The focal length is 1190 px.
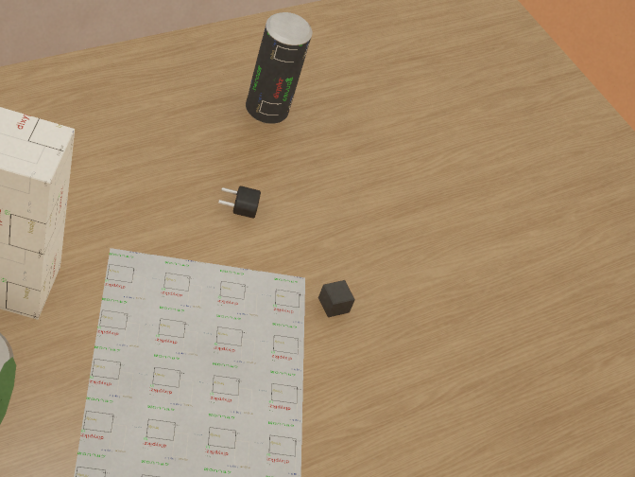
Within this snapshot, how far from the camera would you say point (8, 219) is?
105.6 centimetres

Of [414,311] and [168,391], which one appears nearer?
[168,391]

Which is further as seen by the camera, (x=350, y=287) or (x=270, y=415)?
(x=350, y=287)

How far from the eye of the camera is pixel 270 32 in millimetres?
1313

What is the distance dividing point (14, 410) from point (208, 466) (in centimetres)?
18.8

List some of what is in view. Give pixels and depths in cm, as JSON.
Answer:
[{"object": "block", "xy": [336, 298], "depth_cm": 123.5}, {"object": "box", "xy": [18, 211], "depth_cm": 104.6}, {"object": "charger", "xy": [244, 201], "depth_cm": 129.6}]

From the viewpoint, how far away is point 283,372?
1.19 m

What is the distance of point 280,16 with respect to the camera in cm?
133.0

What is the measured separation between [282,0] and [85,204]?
35.78 inches

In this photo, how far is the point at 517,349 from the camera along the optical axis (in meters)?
1.28

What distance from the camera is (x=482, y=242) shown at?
1369mm

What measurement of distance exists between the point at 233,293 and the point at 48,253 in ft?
0.70

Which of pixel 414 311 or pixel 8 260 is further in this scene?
pixel 414 311

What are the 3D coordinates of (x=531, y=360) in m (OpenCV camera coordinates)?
(0.230, 0.130, 1.277)

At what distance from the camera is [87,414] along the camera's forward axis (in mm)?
1112

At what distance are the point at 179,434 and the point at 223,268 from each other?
0.685 feet

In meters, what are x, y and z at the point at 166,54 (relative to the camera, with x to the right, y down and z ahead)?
(-0.184, -0.225, 1.446)

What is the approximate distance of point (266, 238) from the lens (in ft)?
4.26
